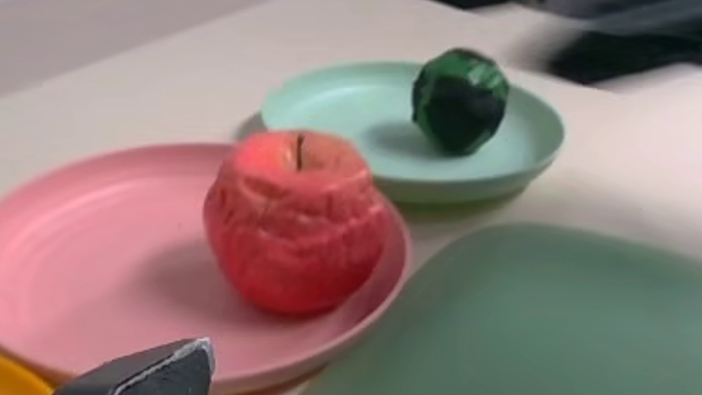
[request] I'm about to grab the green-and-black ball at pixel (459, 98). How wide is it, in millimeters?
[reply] Just about 58 millimeters.
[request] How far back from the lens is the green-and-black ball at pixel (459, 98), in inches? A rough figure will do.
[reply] Looks like 17 inches.
